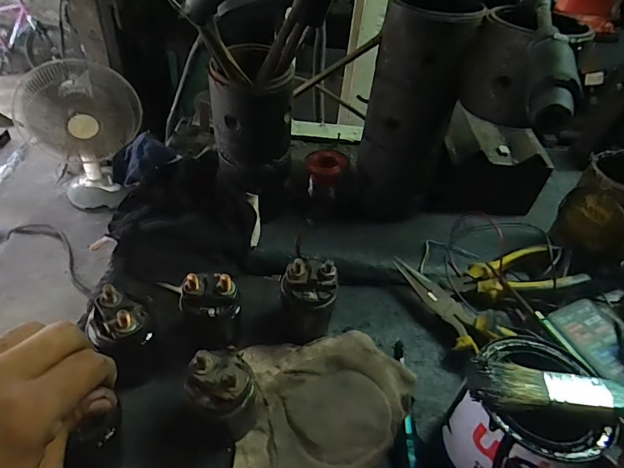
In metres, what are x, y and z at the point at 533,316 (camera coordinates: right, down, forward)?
(0.214, 0.080, 0.424)

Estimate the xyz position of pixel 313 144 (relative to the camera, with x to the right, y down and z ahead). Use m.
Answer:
(0.001, -0.131, 0.637)

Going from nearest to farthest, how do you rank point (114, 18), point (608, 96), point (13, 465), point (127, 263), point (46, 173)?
point (13, 465)
point (127, 263)
point (608, 96)
point (114, 18)
point (46, 173)

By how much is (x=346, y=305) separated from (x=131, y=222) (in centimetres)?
24.9

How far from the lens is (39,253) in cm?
165.3

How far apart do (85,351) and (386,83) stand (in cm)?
36.6

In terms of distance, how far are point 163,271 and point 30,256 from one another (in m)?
1.508

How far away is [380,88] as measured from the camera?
17.95 inches

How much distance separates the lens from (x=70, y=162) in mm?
2021

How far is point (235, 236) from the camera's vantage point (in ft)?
1.526

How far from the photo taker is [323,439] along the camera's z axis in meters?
0.329

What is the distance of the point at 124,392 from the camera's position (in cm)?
35.0

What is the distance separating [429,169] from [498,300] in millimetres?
158

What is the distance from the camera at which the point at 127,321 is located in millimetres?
303

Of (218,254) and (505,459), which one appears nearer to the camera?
(505,459)

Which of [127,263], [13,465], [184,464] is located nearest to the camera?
[13,465]

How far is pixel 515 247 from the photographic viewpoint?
19.16 inches

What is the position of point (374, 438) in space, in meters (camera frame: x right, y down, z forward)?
(0.046, 0.154, 0.322)

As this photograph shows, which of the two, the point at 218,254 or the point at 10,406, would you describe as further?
the point at 218,254

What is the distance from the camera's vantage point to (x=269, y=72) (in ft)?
1.250

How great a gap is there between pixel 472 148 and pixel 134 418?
43.9 centimetres

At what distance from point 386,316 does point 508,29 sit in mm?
277

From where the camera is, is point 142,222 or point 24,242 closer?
point 142,222
